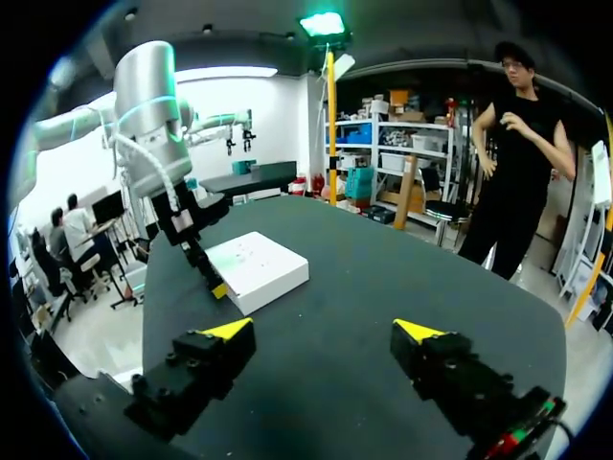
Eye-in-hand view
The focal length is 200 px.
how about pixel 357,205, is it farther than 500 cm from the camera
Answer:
No.
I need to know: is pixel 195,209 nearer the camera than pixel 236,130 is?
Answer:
Yes.
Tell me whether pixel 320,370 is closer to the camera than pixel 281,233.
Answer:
Yes.
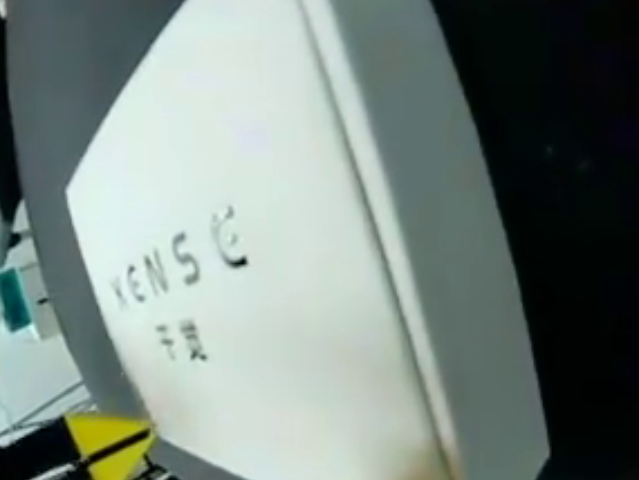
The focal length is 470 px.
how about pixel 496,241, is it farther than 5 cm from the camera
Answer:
Yes.
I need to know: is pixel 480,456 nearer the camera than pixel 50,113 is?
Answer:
Yes.
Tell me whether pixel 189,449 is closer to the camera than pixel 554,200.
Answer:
No.
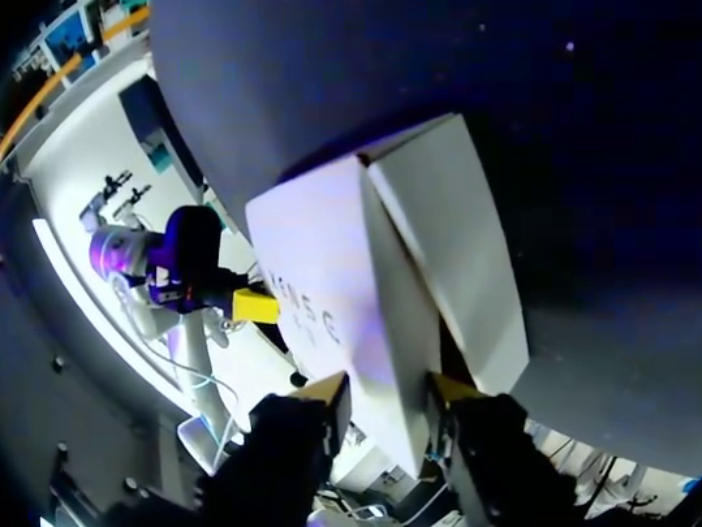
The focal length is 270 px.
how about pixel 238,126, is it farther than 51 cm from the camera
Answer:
No.
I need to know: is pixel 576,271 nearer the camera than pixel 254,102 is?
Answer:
Yes.
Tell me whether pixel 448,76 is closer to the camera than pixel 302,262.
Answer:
Yes.
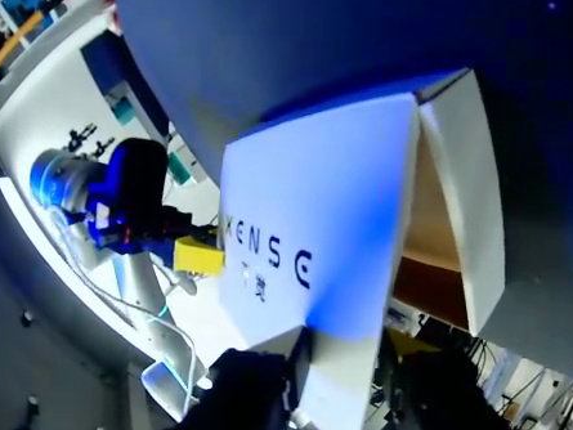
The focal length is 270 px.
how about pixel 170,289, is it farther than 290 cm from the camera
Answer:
No.
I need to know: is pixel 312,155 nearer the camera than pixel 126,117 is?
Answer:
Yes.
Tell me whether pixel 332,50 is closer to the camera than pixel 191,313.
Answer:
Yes.
